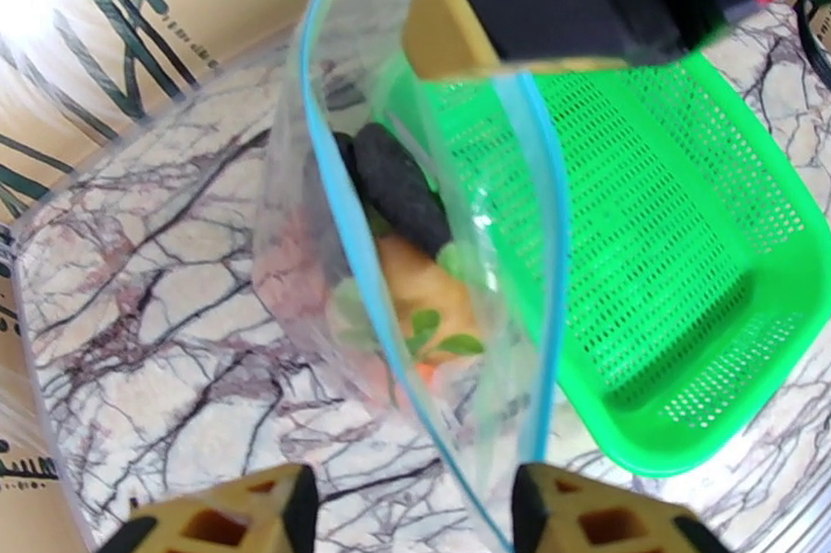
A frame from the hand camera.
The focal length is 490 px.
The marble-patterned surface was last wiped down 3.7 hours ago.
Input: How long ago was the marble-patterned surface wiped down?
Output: 3.7 hours ago
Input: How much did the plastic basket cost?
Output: The photo doesn't show what the basket cost, so I can't tell.
Input: How far away does the green basket located at x=690, y=253 sit from the point where this was shot? Report lengths in centimetres. Number only.
Output: 39.0
Input: How far do I shift left or right to line up with the green basket located at x=690, y=253? Report lengths in centimetres. Number only. Use signs: + is left.
Output: -23.8
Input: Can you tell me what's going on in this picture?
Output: A gripper is positioned over a marble-patterned surface holding a clear, blue-edged bag with colorful items inside, next to a bright green perforated basket.
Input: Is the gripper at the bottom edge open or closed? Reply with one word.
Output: Open
